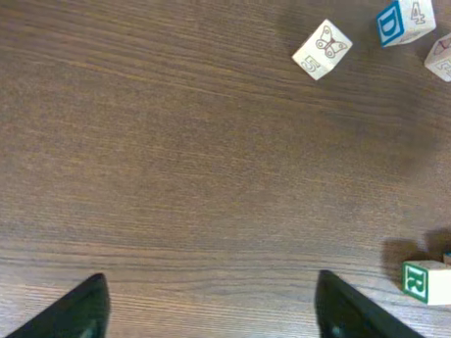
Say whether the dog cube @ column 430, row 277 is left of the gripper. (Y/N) N.
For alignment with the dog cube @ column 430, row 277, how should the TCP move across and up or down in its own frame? Right: 18.2 cm / down: 12.0 cm.
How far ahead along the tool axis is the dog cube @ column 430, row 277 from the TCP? About 13.0 cm.
